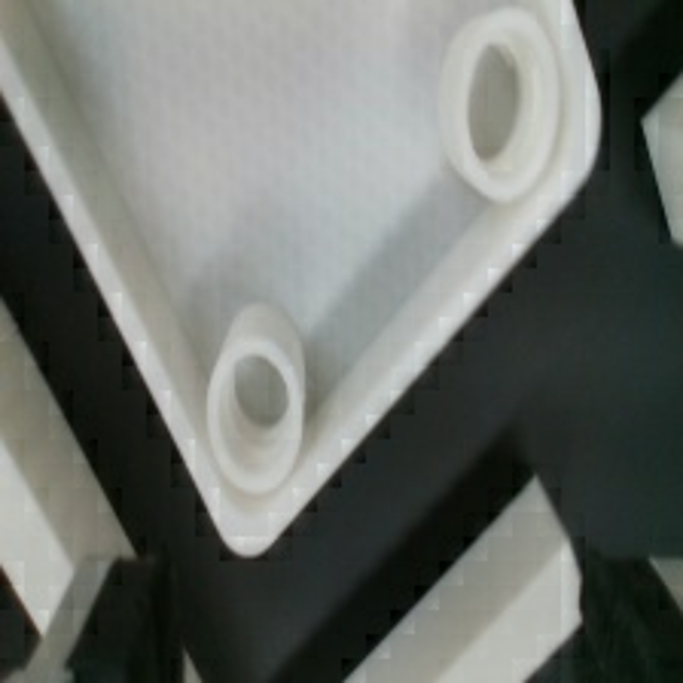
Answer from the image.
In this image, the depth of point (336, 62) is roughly 18 cm.
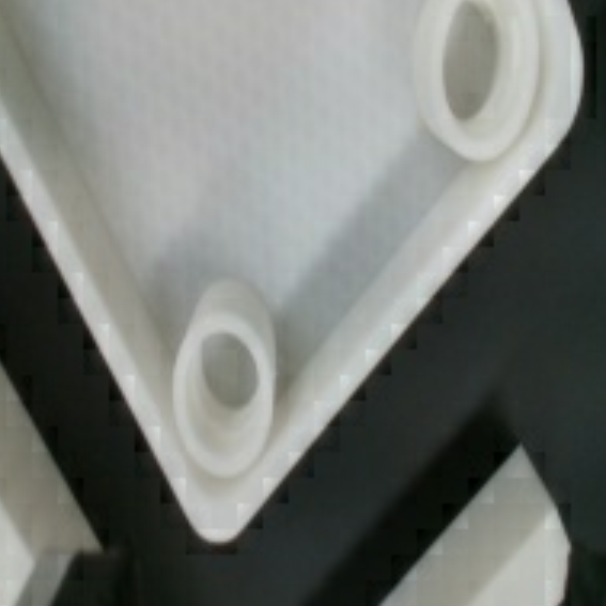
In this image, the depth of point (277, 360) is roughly 19 cm.
